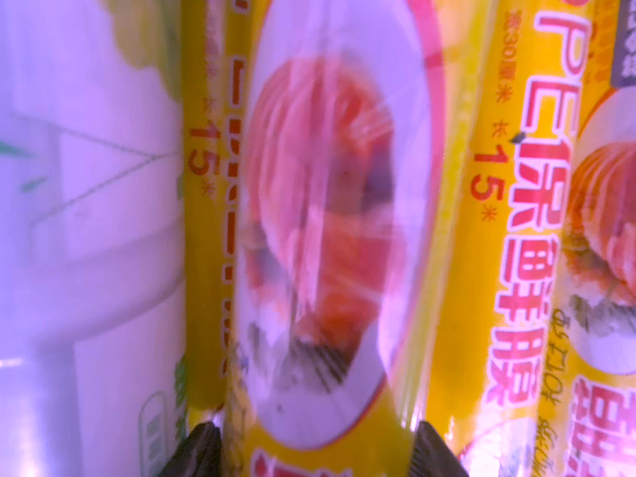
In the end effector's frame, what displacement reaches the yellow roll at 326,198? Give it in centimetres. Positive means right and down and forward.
(0.3, -6.4, -0.5)
